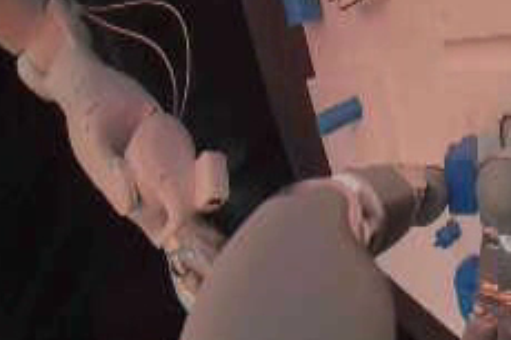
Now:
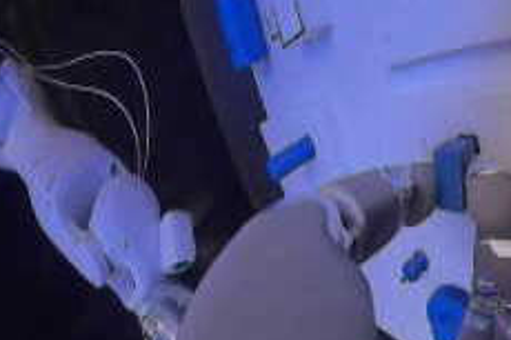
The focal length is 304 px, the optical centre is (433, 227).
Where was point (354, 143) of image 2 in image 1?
[401, 109]
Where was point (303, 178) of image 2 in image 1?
[347, 138]
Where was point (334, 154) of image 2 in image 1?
[381, 118]
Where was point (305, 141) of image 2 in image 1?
[353, 101]
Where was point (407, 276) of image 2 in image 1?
[440, 241]
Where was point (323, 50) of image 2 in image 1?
[379, 16]
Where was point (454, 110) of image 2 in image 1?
[502, 90]
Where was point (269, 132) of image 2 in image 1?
[317, 89]
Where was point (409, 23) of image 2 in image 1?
[468, 4]
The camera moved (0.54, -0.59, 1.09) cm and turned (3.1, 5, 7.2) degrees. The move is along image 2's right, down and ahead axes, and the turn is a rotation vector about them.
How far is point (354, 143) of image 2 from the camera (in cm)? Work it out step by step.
Match in image 1: (401, 109)
Lens distortion: too large to triangulate
Depth: about 20.4 cm
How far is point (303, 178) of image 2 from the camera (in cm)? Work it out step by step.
Match in image 1: (347, 138)
Lens distortion: too large to triangulate
Depth: about 27.4 cm
